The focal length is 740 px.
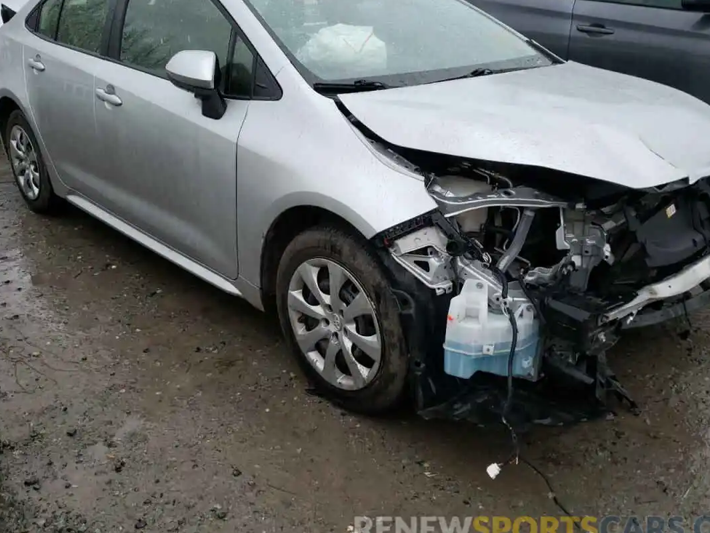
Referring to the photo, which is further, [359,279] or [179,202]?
[179,202]

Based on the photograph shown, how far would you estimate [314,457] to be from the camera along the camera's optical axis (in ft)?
8.90

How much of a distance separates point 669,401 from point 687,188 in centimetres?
91

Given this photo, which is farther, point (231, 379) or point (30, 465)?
point (231, 379)

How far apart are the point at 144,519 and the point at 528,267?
4.99 feet

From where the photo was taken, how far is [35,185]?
16.0 feet

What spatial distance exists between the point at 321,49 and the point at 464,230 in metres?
1.04

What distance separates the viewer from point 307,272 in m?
2.86

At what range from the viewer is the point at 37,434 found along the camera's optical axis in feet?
9.36

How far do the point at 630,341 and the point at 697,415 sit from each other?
575 mm

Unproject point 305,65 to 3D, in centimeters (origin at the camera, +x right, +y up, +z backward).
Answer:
(-20, 80, -294)

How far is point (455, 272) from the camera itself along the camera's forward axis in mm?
2471

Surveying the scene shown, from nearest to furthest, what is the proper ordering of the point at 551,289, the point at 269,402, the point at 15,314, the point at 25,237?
1. the point at 551,289
2. the point at 269,402
3. the point at 15,314
4. the point at 25,237

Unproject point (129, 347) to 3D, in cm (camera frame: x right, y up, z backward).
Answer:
(-104, -37, -345)

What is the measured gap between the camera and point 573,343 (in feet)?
7.75

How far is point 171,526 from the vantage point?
7.92ft

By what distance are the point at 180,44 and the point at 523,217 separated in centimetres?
186

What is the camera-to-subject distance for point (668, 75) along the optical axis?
5115mm

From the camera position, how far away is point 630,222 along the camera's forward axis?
2.46 m

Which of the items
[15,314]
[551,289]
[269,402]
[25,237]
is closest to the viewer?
[551,289]

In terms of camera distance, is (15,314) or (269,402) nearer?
(269,402)

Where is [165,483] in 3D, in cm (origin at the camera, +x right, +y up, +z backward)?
(-65, -75, -260)

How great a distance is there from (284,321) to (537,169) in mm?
1221
